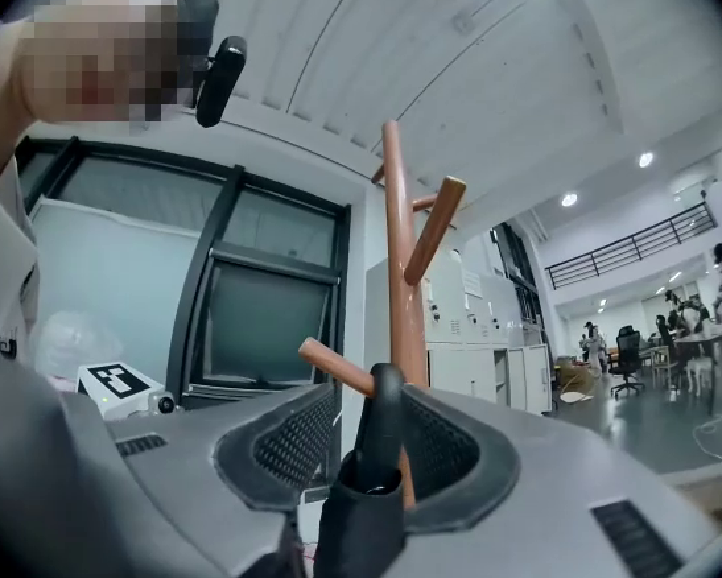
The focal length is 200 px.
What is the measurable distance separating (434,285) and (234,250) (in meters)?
1.16

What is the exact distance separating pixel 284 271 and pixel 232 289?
35.6cm

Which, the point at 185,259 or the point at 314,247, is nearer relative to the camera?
the point at 185,259

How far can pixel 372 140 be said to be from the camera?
1379 millimetres

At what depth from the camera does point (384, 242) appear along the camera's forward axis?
1392 millimetres

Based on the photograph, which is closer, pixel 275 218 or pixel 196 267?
pixel 196 267

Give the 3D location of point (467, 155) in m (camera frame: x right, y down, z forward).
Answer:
(0.926, -1.165, 1.410)

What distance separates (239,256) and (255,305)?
13.09 inches

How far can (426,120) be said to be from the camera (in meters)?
1.18

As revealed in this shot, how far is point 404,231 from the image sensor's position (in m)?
0.21

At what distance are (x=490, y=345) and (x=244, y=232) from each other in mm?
1787

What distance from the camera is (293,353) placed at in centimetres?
135.3

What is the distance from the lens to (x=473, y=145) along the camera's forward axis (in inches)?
51.85

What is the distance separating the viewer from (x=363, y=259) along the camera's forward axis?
125.7 centimetres

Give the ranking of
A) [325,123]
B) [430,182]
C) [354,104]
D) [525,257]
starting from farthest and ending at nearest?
[525,257], [430,182], [325,123], [354,104]

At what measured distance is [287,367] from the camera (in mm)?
1326

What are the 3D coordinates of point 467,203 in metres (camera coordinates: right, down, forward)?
(1.193, -0.952, 1.966)

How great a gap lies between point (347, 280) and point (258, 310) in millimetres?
648

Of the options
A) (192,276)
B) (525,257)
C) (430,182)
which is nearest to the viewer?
(192,276)

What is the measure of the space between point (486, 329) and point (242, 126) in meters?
2.04

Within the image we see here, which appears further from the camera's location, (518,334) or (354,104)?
(518,334)

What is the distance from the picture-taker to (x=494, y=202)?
1.72 metres

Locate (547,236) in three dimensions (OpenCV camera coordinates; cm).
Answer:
(640.4, -178.7, 523.2)
